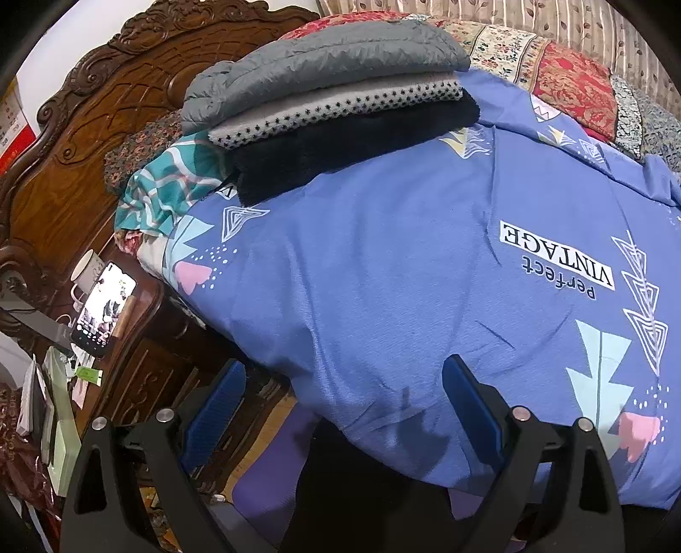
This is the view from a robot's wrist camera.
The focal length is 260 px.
**Question:** Give the depth of the spot at pixel (206, 354) relative to the camera.
[1] 0.488 meters
[2] 0.918 meters
**Answer:** [1]

**Question:** What's the distance from my viewpoint to the spot at pixel (436, 390)?
[1] 0.039 meters
[2] 0.175 meters
[3] 0.018 meters
[4] 0.082 meters
**Answer:** [2]

**Question:** Estimate the distance from the camera to the spot at pixel (413, 370).
[1] 0.188 meters
[2] 0.322 meters
**Answer:** [1]

**Question:** Kindly provide the distance between the spot at pixel (195, 430) and the spot at pixel (171, 280).
[1] 0.824 meters
[2] 0.383 meters
**Answer:** [2]

**Question:** hey which is further back, the spot at pixel (433, 248) or the spot at pixel (244, 431)
[1] the spot at pixel (244, 431)
[2] the spot at pixel (433, 248)
**Answer:** [1]

